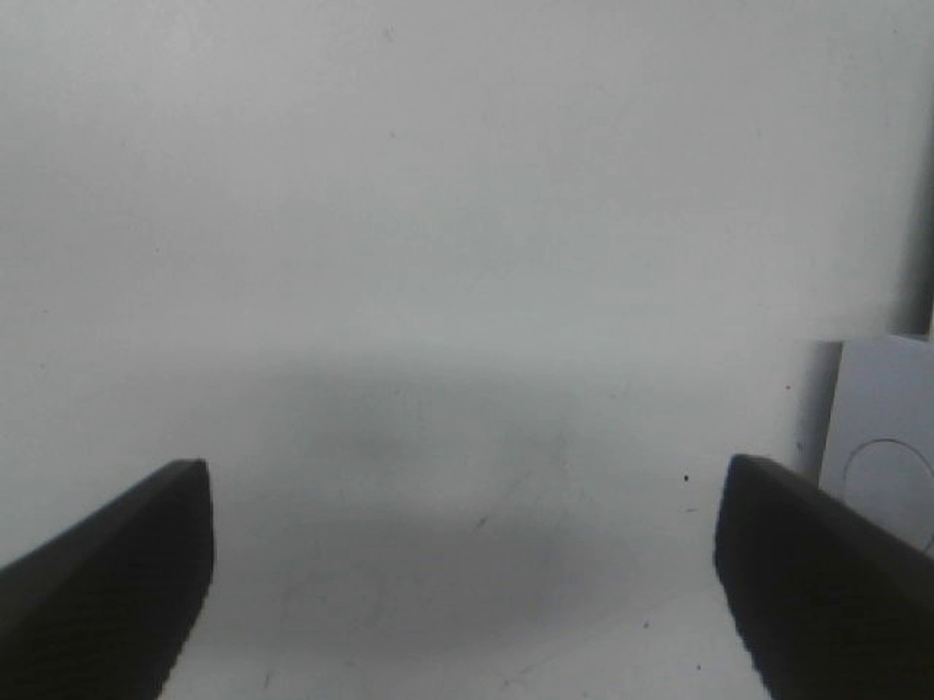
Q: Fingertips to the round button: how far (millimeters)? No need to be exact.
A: 169 mm
